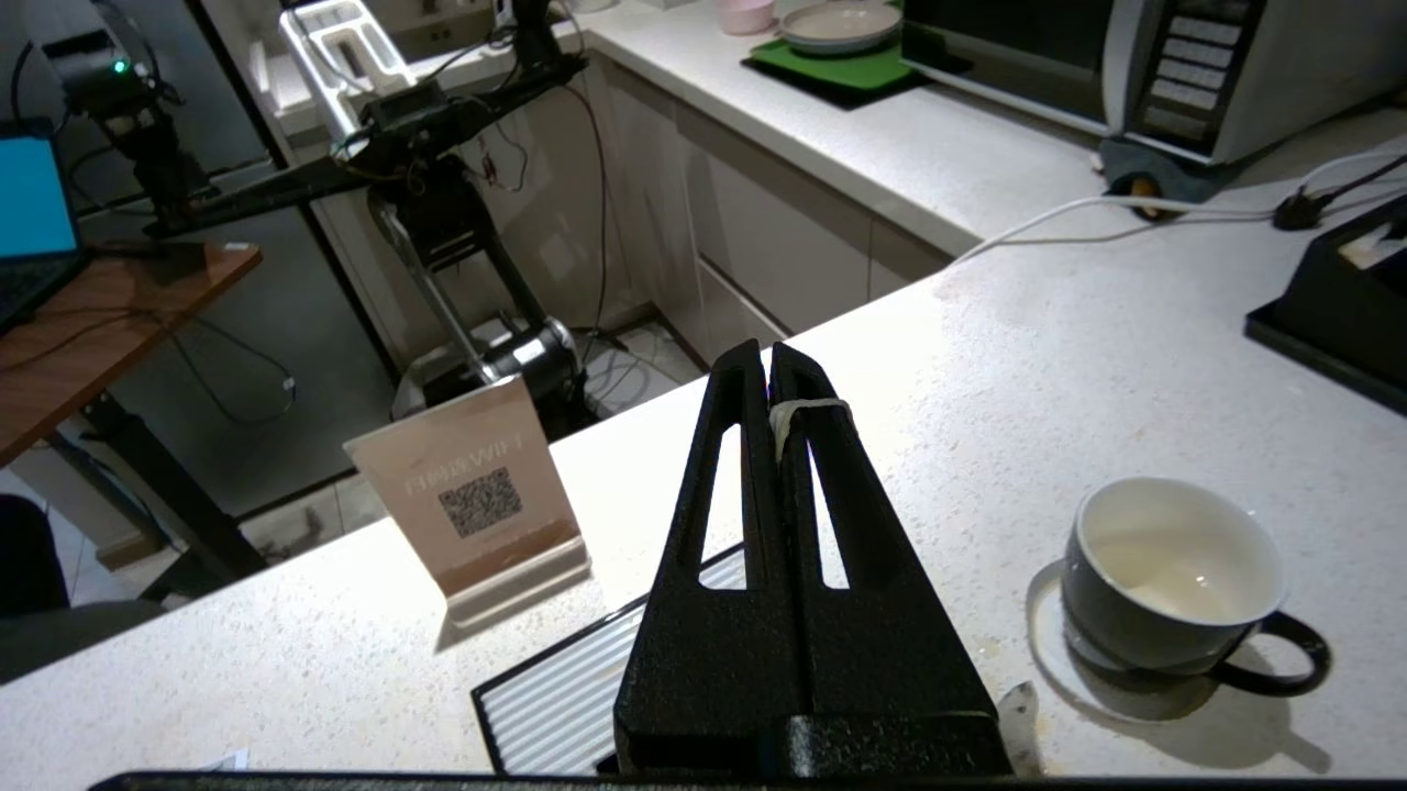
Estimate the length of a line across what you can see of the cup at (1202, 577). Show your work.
Physical span ≈ 9.4 cm
Edges: (1188, 676), (1215, 494)
Span in pixels = √((1215 - 1188)² + (676 - 494)²) = 184 px
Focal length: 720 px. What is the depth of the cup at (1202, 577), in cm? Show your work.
Depth = focal length × physical span / span in pixels = 720 × 9.4 / 184 = 36.8 cm
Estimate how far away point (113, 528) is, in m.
1.604
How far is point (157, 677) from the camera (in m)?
0.479
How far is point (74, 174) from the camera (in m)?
1.140
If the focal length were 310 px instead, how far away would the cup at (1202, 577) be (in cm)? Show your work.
Depth = focal length × physical span / span in pixels = 310 × 9.4 / 184 = 15.8 cm
